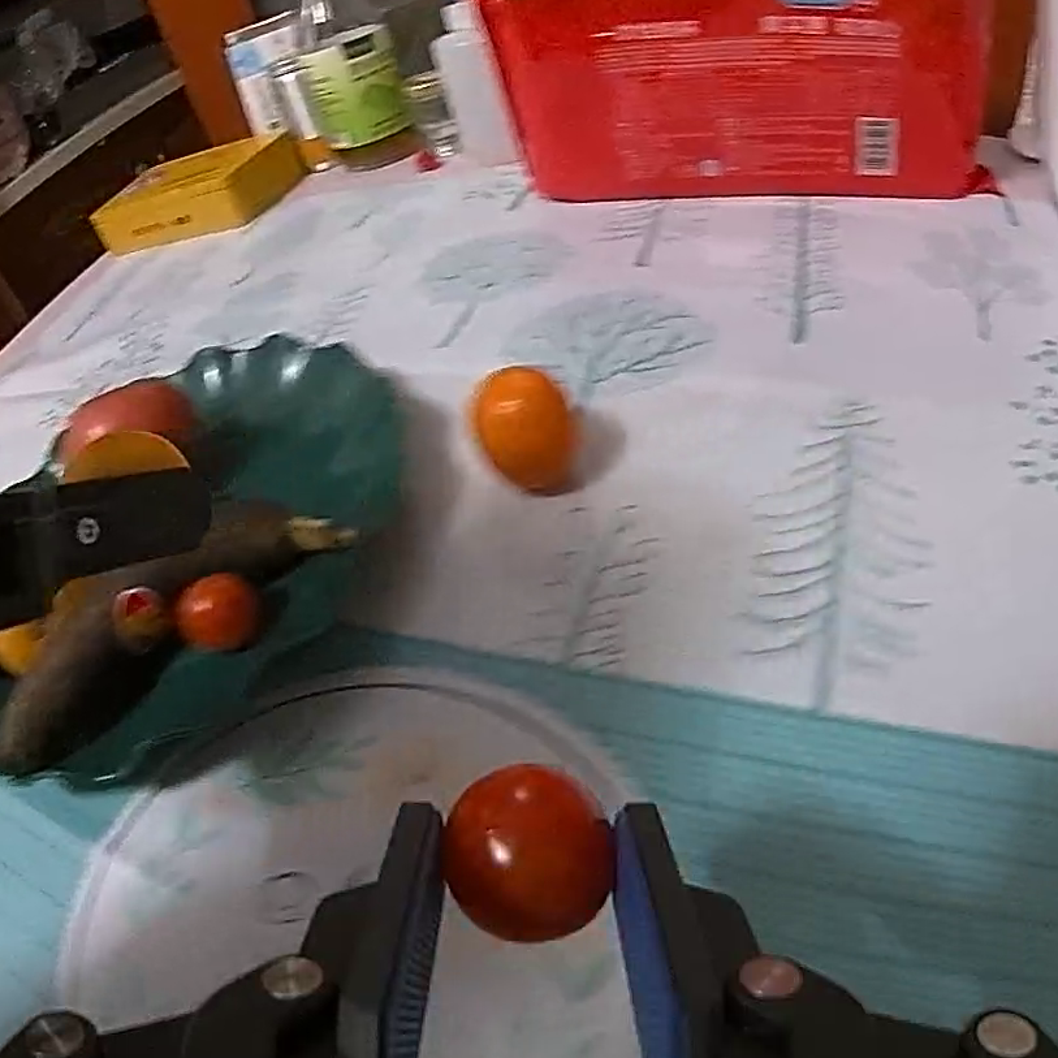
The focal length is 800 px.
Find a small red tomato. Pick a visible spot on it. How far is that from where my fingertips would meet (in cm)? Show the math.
Where the fingertips would meet: pixel (534, 838), depth ~ 12.9 cm
Small red tomato: pixel (527, 850), depth ~ 11.2 cm
Ahead = object depth - fingertip depth = 11.2 - 12.9 = -1.7 cm
Right of the fingertips ~ -0.1 cm
Down from the fingertips ~ -0.3 cm
Total distance = sqrt(ahead**2 + right**2 + down**2) = sqrt((-1.7)**2 + (-0.1)**2 + (-0.3)**2) = 1.7 cm
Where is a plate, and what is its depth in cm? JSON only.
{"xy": [329, 427], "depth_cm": 33.3}
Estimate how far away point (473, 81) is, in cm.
46.9
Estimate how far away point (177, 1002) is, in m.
0.207
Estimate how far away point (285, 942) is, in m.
0.214
